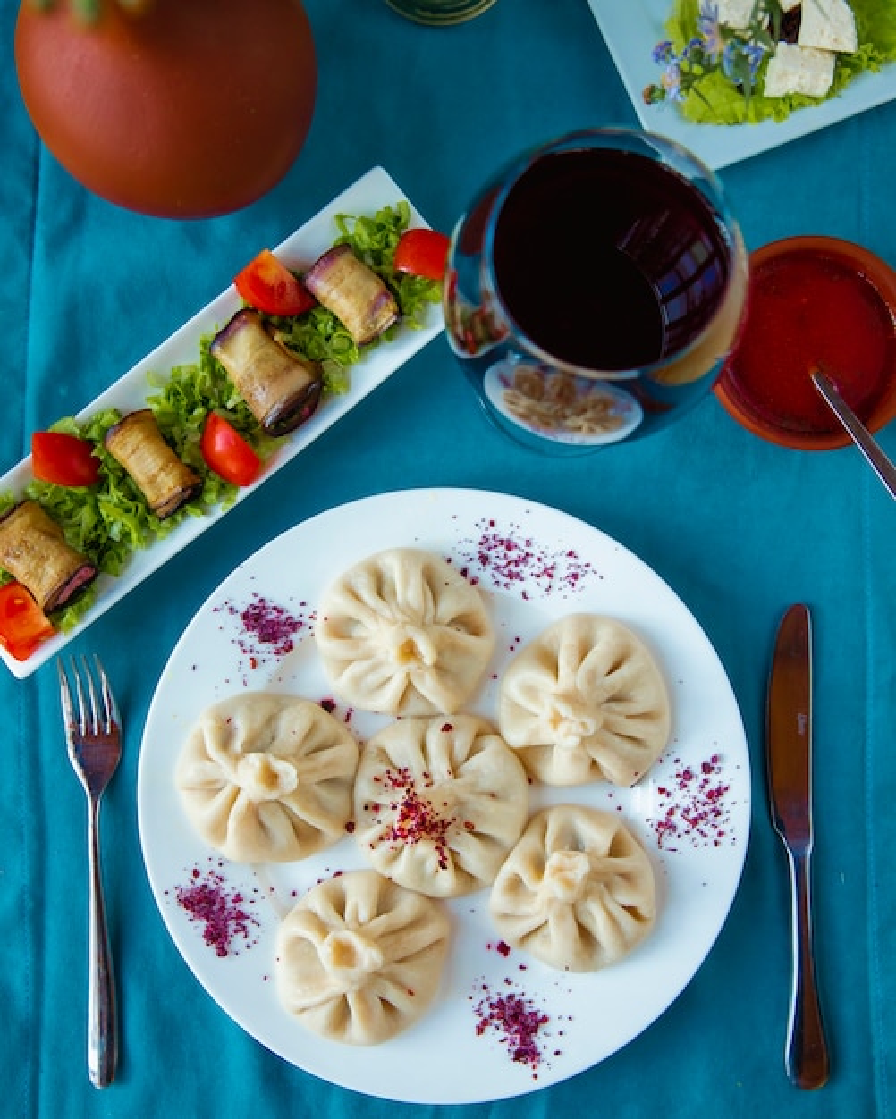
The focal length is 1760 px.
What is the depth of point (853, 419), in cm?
76.1
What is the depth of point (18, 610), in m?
0.780
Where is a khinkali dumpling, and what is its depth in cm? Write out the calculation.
Position in the image: (267, 776)
Endpoints: (177, 769), (351, 785)
Span in pixels = √((351 − 177)² + (785 − 769)²) = 175 px
True span ≈ 7.7 cm
Depth = focal length × true span ÷ span in pixels = 1760 × 7.7 ÷ 175 = 77.4 cm
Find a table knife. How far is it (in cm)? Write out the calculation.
Position in the image: (794, 837)
Endpoints: (787, 612), (809, 1087)
Span in pixels = √((809 − 787)² + (1087 − 612)²) = 476 px
True span ≈ 21.6 cm
Depth = focal length × true span ÷ span in pixels = 1760 × 21.6 ÷ 476 = 79.9 cm
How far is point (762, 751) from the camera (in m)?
0.805
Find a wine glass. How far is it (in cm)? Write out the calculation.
Position in the image: (594, 290)
Endpoints: (523, 440), (666, 140)
Span in pixels = √((666 − 523)² + (440 − 140)²) = 332 px
True span ≈ 12.0 cm
Depth = focal length × true span ÷ span in pixels = 1760 × 12.0 ÷ 332 = 63.6 cm
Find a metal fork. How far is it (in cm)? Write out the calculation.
Position in the image: (93, 778)
Endpoints: (83, 656), (104, 1085)
Span in pixels = √((104 − 83)² + (1085 − 656)²) = 430 px
True span ≈ 19.6 cm
Depth = focal length × true span ÷ span in pixels = 1760 × 19.6 ÷ 430 = 80.2 cm
